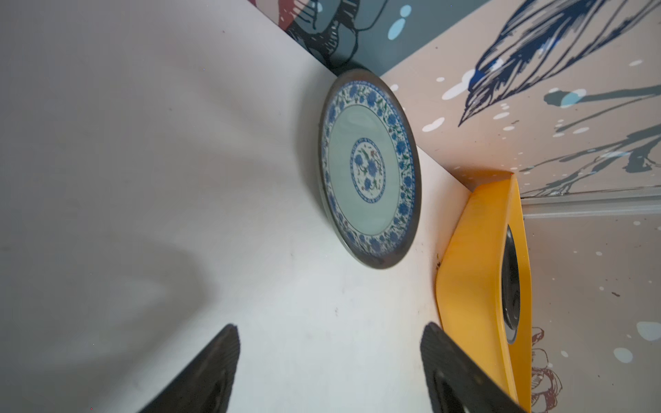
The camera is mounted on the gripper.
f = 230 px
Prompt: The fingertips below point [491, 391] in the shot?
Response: no

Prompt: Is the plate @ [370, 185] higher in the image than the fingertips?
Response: yes

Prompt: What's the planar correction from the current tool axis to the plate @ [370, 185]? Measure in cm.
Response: right by 3.9 centimeters, then up by 0.8 centimeters

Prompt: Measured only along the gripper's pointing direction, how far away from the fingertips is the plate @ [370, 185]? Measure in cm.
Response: 12.7 centimeters

